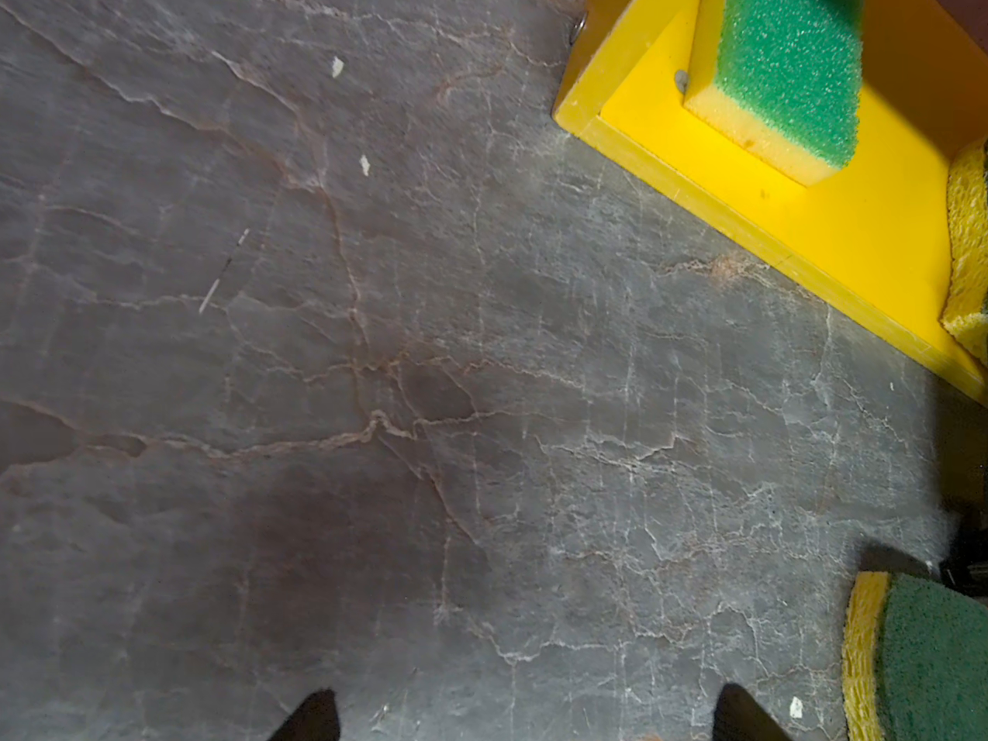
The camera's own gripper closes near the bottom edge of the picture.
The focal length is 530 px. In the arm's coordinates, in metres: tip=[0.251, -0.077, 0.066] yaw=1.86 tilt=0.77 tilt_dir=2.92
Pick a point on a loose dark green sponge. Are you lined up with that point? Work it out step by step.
Loose dark green sponge: pixel (939, 722)
Where the gripper would land, going straight down: (438, 647)
Gap right in the picture ≈ 0.185 m
Gap up in the picture ≈ -0.038 m
Picture right, in the arm's axes = (cos(yaw), sin(yaw)) = (cos(1.86), sin(1.86)) = (-0.285, 0.958)
Picture up, in the arm's axes = (-sin(yaw), cos(yaw)) = (-0.958, -0.285)
Move = gap right × picture right + gap up × picture up = 0.185 × (-0.285, 0.958) + (-0.038) × (-0.958, -0.285) = (-0.016, 0.188) m
Goal = tip + move = (0.251, -0.077) + (-0.016, 0.188) = (0.235, 0.111) m
Distance to move = √((-0.016)² + 0.188²) = 0.189 m
Lined up (within 0.02 m)? 0.189 ≥ 0.02, so no
